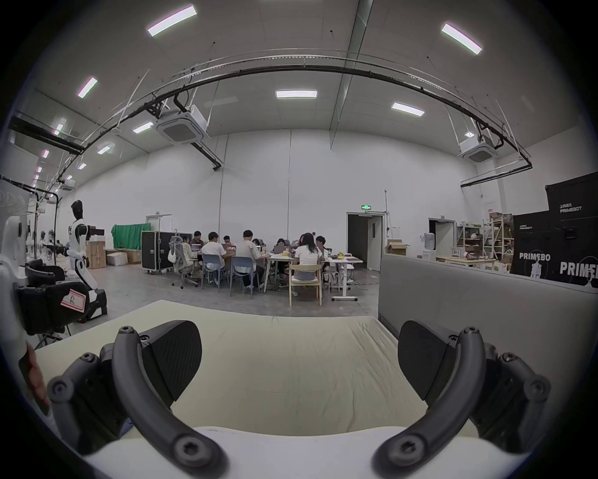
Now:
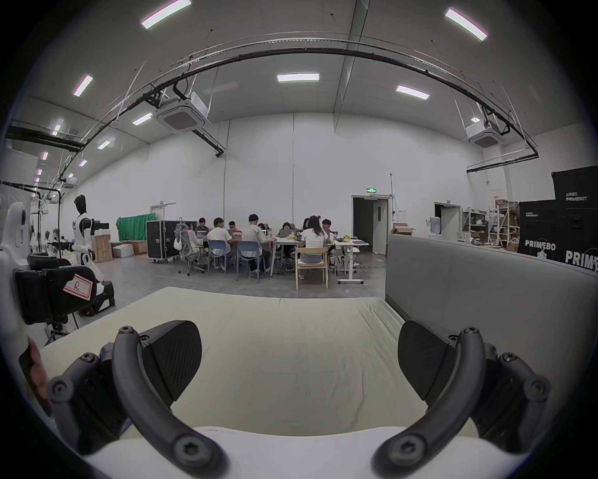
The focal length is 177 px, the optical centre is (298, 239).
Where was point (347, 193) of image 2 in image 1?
[342, 209]
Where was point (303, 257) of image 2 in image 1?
[297, 274]
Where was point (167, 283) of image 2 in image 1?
[160, 295]
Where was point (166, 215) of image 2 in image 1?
[162, 226]
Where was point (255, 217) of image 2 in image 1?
[250, 233]
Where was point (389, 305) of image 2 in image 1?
[381, 324]
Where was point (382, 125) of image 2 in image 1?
[377, 142]
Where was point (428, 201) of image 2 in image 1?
[422, 216]
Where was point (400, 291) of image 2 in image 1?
[393, 310]
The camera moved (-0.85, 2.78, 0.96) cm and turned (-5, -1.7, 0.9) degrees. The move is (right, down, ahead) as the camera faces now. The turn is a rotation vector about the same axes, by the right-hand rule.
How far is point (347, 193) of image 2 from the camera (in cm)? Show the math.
Same point in image 1: (342, 209)
Lens distortion: small
With the camera's turn undone = (342, 209) rotated by (5, 1.7, -0.9) degrees = (348, 192)
Disparity in x = 348 - 347 = 1 px, too small to triangulate
Depth ≈ 593.3 cm
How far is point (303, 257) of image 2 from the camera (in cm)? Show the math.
Same point in image 1: (297, 274)
Lens distortion: small
With the camera's turn undone = (297, 274) rotated by (5, 1.7, -0.9) degrees = (303, 258)
Disparity in y = 258 - 257 = 1 px, too small to triangulate
Depth ≈ 299.8 cm
